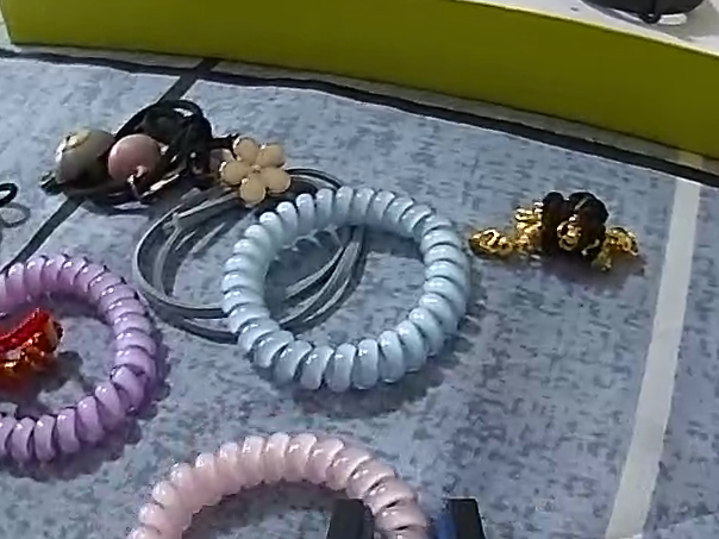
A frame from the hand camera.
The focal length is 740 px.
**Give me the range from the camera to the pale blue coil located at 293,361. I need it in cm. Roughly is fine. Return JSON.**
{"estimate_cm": 14}

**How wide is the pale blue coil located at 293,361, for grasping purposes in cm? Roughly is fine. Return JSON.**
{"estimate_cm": 5}

